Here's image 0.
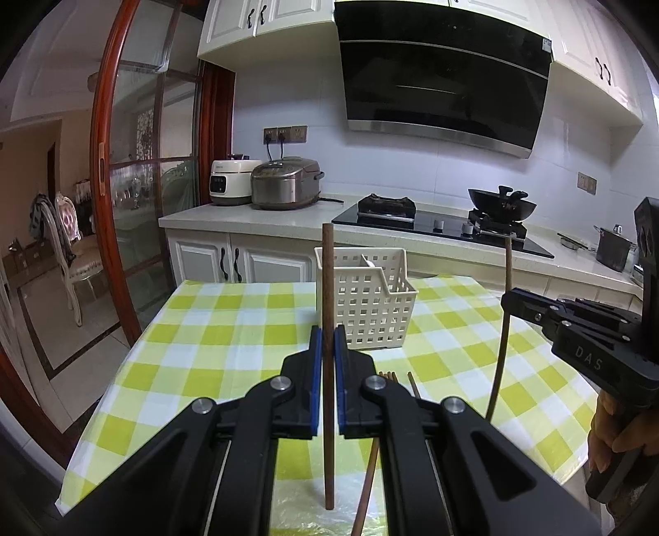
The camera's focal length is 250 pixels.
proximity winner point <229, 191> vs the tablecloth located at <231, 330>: tablecloth located at <231, 330>
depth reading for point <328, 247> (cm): 13.0
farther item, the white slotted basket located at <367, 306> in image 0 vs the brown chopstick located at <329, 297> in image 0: white slotted basket
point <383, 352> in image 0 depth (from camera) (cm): 39.0
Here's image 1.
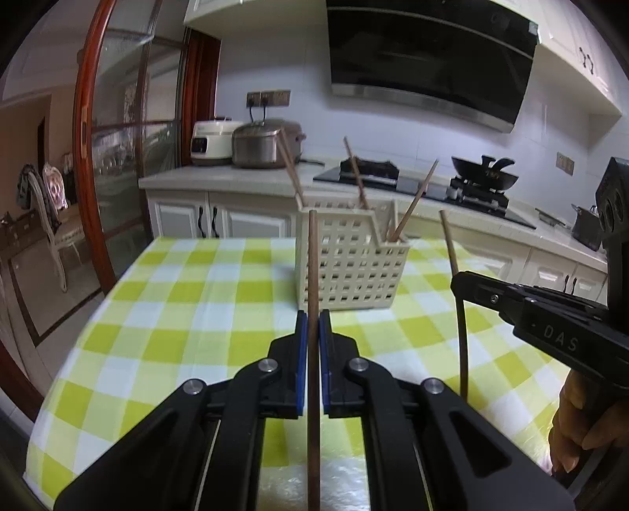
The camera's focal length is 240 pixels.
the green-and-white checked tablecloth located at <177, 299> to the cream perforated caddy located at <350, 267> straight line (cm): 26.2
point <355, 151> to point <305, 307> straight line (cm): 102.4
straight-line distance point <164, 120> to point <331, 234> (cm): 135.2
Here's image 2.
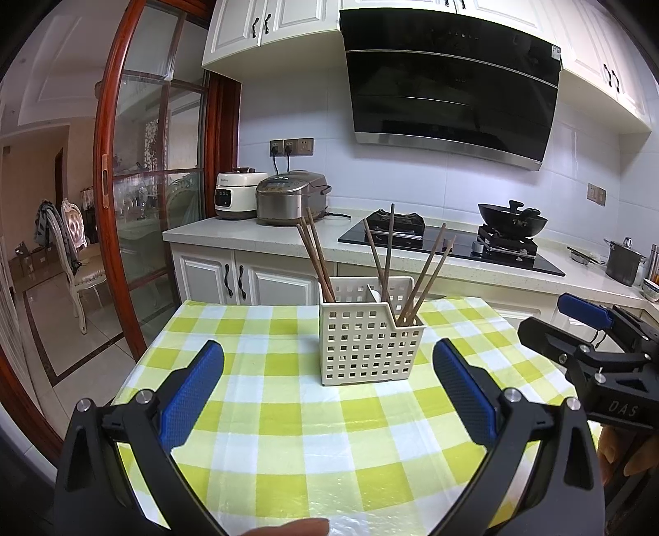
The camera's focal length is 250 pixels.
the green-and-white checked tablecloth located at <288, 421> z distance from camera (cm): 29.5
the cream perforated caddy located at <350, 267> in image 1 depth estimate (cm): 30.5
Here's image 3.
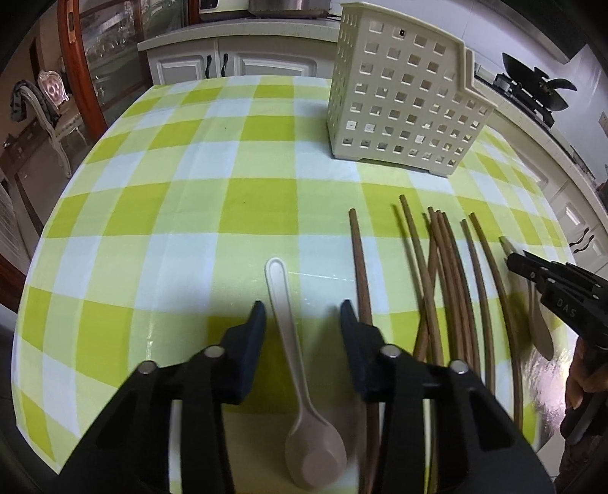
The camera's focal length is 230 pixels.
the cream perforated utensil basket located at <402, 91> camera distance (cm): 14.1
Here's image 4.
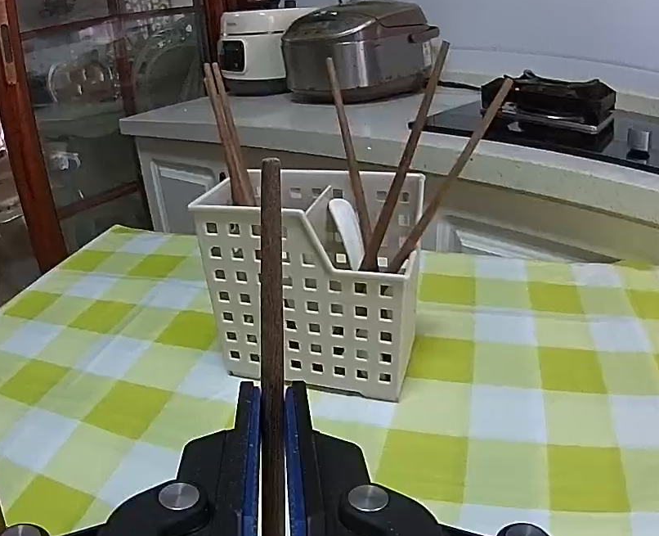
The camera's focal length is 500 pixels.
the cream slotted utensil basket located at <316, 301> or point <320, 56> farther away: point <320, 56>
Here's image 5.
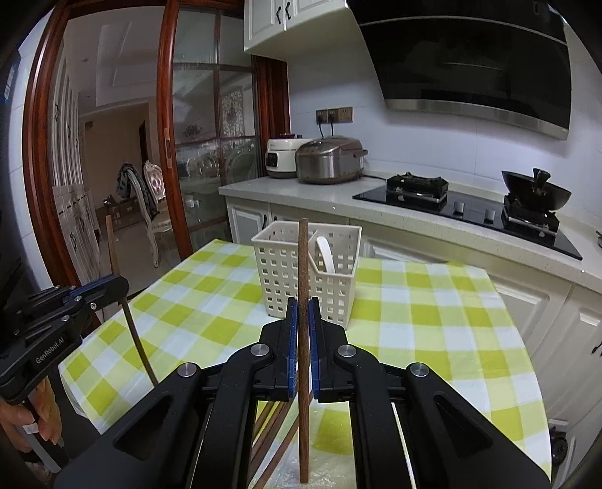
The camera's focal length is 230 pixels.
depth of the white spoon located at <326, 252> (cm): 36.1
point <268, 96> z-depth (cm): 133.5
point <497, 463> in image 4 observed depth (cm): 30.3
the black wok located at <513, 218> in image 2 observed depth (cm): 68.7
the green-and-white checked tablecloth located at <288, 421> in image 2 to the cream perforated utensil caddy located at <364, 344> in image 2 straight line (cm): 14.8
